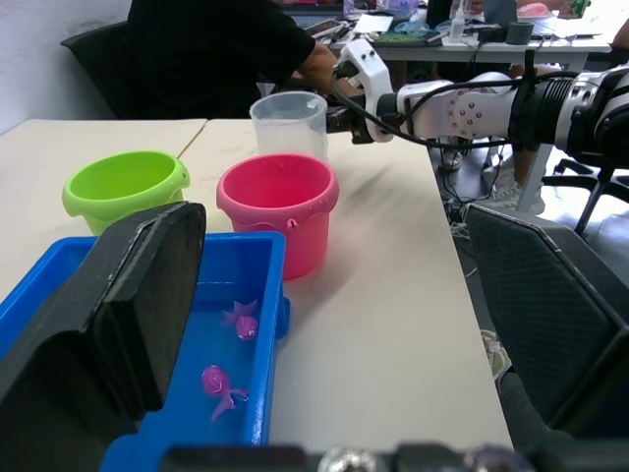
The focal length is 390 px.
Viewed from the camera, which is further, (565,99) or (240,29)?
(240,29)

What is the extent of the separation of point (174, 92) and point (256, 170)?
2.218ft

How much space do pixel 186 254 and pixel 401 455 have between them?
0.187 feet

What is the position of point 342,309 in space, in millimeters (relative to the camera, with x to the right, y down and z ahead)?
(27, 65, 338)

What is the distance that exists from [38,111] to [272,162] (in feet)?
2.27

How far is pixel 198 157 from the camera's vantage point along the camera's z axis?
0.58 metres

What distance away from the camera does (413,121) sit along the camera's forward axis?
42.0cm

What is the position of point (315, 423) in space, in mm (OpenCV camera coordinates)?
(3, 124, 253)

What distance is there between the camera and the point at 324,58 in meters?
0.87

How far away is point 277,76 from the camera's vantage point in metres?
0.91

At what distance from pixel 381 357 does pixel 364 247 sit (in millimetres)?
133

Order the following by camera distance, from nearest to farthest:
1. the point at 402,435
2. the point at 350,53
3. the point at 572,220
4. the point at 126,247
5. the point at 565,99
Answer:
the point at 126,247 < the point at 402,435 < the point at 565,99 < the point at 350,53 < the point at 572,220

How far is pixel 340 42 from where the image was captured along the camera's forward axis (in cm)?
108.8

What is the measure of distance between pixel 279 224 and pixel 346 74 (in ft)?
0.77

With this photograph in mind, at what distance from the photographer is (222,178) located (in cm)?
35.6

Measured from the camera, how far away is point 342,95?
0.45m

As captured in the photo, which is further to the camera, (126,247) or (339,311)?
(339,311)

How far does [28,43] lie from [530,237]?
102.9cm

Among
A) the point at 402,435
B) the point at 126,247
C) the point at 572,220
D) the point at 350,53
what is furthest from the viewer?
the point at 572,220

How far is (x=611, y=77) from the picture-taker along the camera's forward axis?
0.30m

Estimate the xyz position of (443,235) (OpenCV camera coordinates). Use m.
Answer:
(0.139, 0.001, 0.405)

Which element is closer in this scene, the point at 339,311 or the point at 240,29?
the point at 339,311

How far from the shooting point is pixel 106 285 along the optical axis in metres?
0.06
